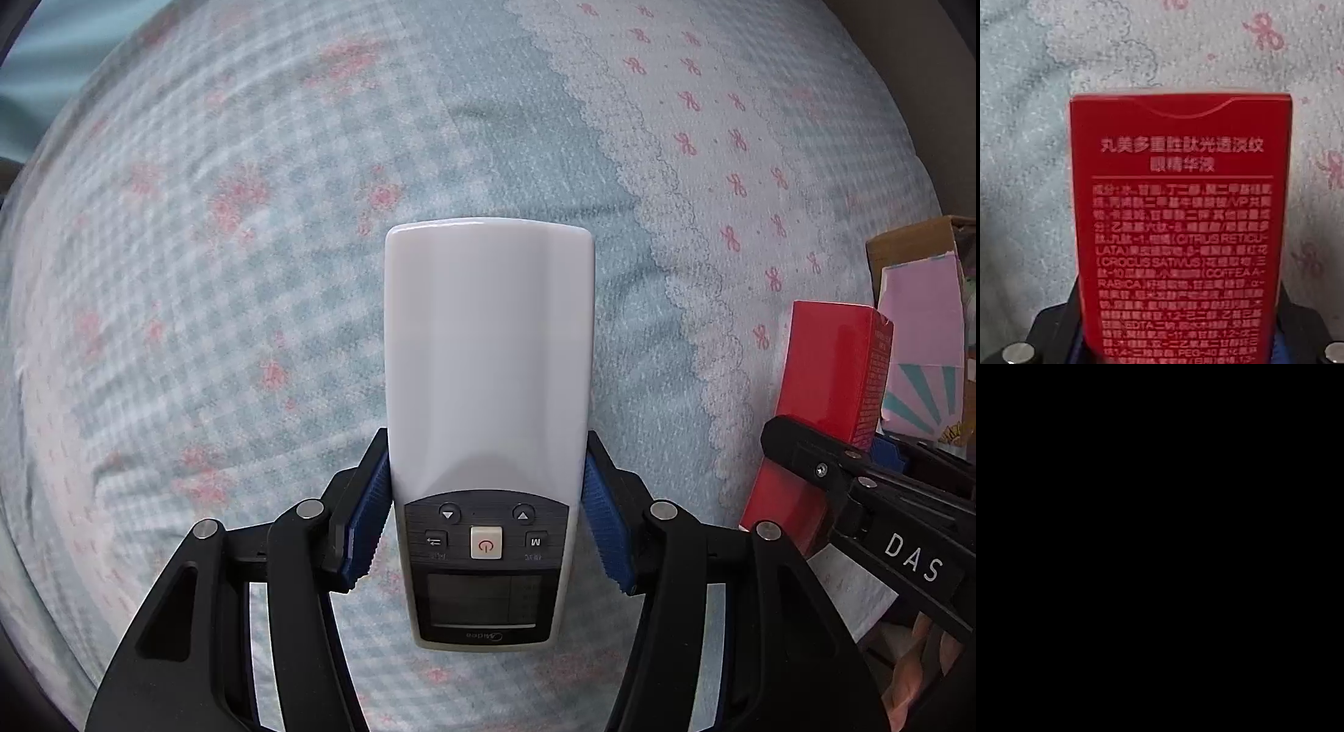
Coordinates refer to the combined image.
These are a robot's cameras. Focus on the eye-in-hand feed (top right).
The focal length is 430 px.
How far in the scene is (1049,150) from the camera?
0.18 metres

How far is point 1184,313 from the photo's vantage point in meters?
0.08

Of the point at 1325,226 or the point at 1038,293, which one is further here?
the point at 1038,293

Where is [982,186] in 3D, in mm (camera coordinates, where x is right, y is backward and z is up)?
(-85, -189, -3)

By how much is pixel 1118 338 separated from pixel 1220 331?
22 millimetres

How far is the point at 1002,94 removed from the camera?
0.593ft

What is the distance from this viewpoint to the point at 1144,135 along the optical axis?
75 millimetres

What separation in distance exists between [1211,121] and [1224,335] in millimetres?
45

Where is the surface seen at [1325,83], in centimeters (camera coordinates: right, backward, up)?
(6.3, -15.3, 3.8)

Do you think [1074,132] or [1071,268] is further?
[1071,268]

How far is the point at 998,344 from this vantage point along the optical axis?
19.9cm

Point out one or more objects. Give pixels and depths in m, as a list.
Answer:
- red skincare carton (1180, 267): 0.081 m

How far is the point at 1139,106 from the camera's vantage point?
0.07 m

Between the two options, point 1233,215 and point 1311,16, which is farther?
point 1311,16

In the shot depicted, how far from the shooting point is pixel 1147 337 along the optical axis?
8.6cm

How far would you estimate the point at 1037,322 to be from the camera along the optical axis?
9.2 cm

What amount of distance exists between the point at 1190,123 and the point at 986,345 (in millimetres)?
189

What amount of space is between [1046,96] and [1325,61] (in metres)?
0.12
